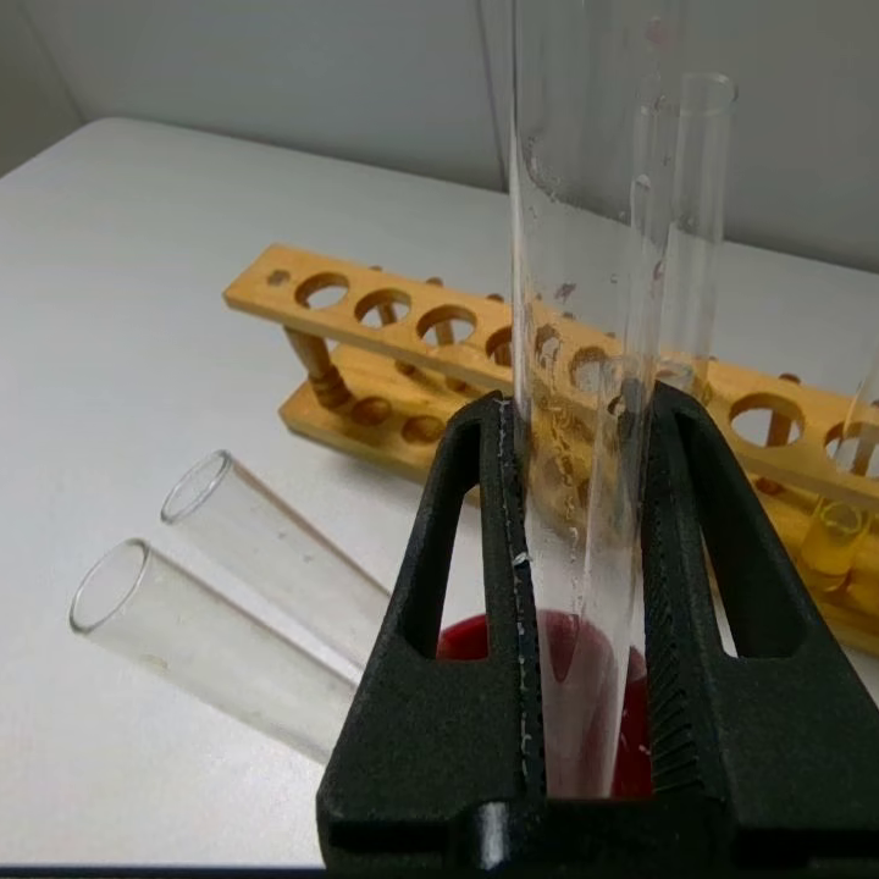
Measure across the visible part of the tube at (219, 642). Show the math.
True size ≈ 1.8 cm
Edges: (191, 695), (239, 607)
Apparent size = √((239 - 191)² + (695 - 607)²) = 100 px
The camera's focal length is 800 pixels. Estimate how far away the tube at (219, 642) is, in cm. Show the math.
Distance = focal length · true size / apparent size = 800 · 1.8 / 100 = 14.4 cm
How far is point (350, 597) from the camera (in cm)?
17.6
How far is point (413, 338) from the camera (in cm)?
28.7
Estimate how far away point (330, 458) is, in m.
0.375
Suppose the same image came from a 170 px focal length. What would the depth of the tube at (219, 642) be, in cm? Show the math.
Distance = focal length · true size / apparent size = 170 · 1.8 / 100 = 3.1 cm
